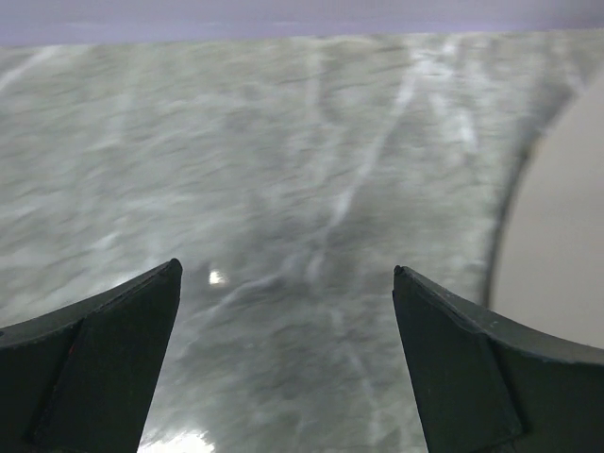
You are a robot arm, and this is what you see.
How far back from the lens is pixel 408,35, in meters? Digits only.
0.256
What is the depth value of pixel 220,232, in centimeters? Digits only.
22.3
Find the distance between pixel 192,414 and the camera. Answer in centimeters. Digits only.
21.0
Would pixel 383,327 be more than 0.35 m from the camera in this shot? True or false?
false
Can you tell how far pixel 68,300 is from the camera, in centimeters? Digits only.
20.6
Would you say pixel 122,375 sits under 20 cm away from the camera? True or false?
true
